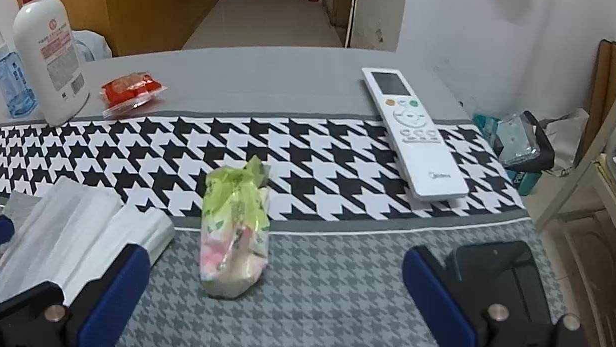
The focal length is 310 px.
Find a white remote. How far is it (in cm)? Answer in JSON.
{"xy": [413, 134], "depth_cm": 24.6}
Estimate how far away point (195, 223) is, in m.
0.206
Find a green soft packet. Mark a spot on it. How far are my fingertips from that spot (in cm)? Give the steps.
Where the fingertips would meet: pixel (277, 243), depth: about 12.9 cm
Green soft packet: pixel (235, 234), depth: about 16.4 cm
Ahead = object depth - fingertip depth = 16.4 - 12.9 = 3.5 cm
Right of the fingertips: about -2.3 cm
Down from the fingertips: about 0.5 cm
Total distance = sqrt(ahead^2 + right^2 + down^2) = sqrt(3.5^2 + (-2.3)^2 + 0.5^2) = 4.2 cm
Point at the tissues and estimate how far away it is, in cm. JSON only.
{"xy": [75, 239], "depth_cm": 16.7}
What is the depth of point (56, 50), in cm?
25.5
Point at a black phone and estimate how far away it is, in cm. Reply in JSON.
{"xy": [496, 269], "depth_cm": 15.6}
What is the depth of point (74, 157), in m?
0.255
